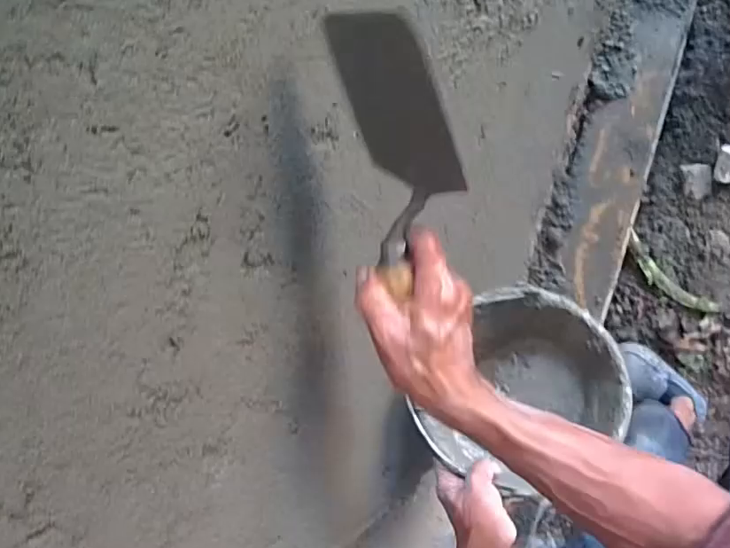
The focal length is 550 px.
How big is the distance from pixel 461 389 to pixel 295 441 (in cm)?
20.2

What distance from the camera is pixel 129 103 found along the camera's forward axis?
10.58 inches

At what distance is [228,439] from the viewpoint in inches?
16.36

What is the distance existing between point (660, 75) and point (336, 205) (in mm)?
939

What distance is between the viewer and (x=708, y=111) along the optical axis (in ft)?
3.356

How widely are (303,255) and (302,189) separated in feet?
0.178

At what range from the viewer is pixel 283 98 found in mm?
364

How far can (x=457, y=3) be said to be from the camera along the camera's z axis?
1.609 feet

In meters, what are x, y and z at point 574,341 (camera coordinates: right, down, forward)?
(0.262, 0.083, 0.645)

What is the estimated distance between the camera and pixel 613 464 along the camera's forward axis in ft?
1.058

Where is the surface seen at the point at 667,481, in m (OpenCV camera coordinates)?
(0.199, 0.139, 0.307)

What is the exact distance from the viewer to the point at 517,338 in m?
0.715

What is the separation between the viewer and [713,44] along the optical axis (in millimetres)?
991

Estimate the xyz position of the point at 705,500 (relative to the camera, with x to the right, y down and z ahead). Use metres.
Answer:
(0.222, 0.151, 0.289)

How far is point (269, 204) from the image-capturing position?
0.391 meters

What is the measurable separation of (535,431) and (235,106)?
0.961 ft

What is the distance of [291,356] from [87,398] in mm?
200
